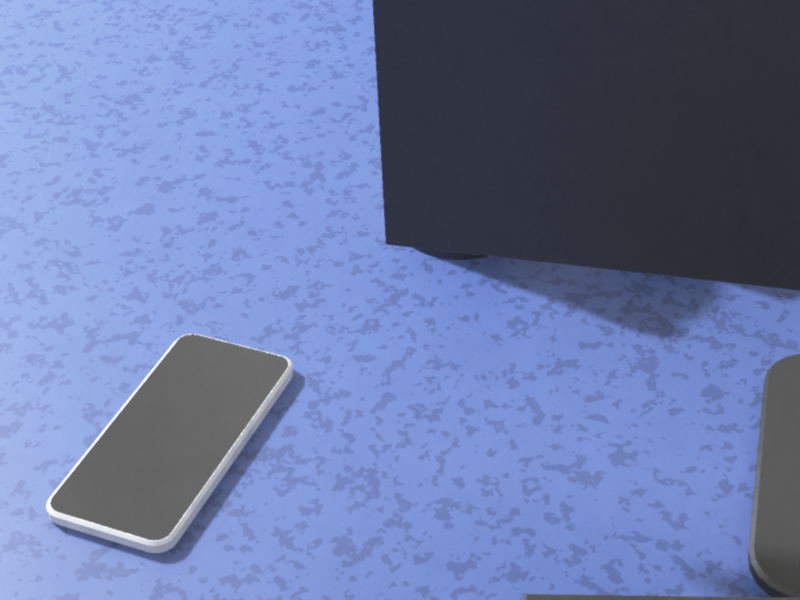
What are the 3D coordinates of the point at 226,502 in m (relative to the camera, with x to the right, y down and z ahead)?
(-0.085, 0.099, 0.793)

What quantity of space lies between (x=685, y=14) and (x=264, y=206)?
39.6 cm

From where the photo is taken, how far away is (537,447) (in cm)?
81.4

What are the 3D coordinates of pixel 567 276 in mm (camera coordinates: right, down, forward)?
(95, -13, 921)

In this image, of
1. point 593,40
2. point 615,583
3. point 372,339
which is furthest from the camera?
point 372,339

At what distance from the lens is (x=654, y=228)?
714 mm

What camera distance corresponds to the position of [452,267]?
0.932 m

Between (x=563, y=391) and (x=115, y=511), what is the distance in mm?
238

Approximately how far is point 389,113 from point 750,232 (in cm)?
16.5

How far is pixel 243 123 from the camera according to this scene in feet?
3.476

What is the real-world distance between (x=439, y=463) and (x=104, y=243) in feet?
0.899

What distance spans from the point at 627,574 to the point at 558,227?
0.164 metres

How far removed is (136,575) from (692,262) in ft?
0.966

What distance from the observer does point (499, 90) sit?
68.8 centimetres

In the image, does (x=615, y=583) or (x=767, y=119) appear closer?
(x=767, y=119)

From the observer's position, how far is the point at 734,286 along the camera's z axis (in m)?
0.908

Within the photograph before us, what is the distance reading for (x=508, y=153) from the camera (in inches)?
27.84

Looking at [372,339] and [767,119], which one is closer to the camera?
[767,119]

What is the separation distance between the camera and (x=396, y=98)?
27.67 inches

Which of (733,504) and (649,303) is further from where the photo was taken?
(649,303)

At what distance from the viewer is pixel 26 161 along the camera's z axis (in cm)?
103.4

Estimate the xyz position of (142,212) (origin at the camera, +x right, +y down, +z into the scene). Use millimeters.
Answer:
(-157, -53, 986)

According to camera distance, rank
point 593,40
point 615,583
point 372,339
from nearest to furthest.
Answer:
point 593,40 < point 615,583 < point 372,339
